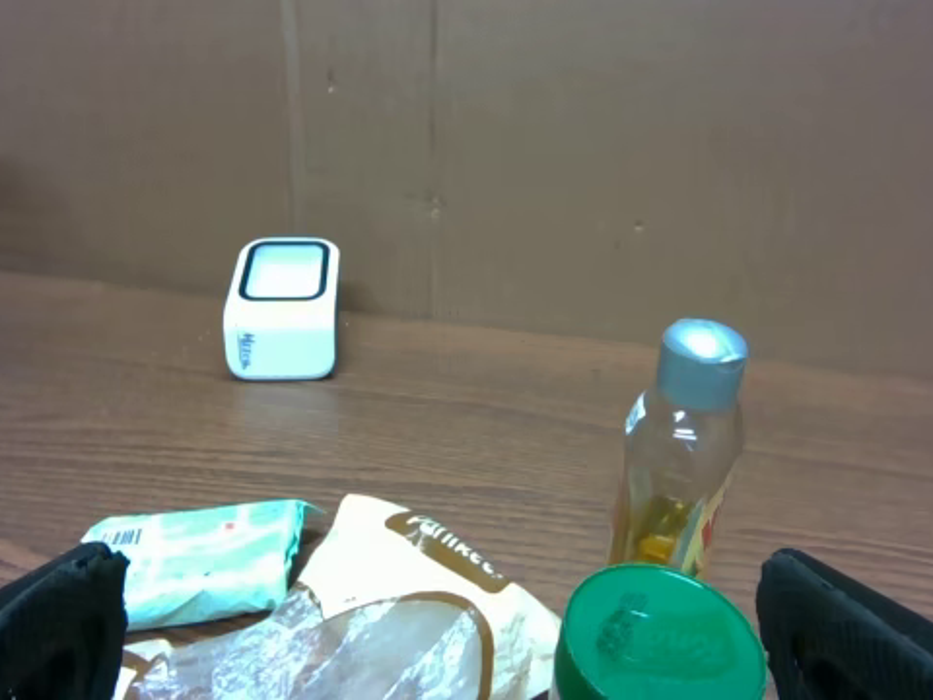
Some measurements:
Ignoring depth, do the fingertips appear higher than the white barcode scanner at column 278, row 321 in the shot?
No.
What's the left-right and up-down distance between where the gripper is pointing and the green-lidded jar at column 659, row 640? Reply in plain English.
For a straight-on approach to the green-lidded jar at column 659, row 640, shift the end effector 2.6 in right and 4.0 in down.
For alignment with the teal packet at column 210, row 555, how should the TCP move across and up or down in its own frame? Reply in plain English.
To line the gripper up with the teal packet at column 210, row 555 in its own frame, it should move 4.8 in left and 6.0 in down.
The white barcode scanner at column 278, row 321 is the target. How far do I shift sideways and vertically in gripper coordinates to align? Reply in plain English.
The sideways and vertical offset from the gripper's axis to the white barcode scanner at column 278, row 321 is 5.7 in left and 4.7 in down.
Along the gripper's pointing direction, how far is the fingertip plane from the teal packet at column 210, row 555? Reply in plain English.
The approach-axis offset between the TCP and the teal packet at column 210, row 555 is 6.6 in.
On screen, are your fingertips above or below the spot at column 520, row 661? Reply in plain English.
The fingertips appear above the spot at column 520, row 661 in the picture.
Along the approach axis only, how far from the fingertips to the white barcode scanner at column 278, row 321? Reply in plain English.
The forward offset of the white barcode scanner at column 278, row 321 from the gripper's fingertips along the gripper's pointing direction is 15.6 in.
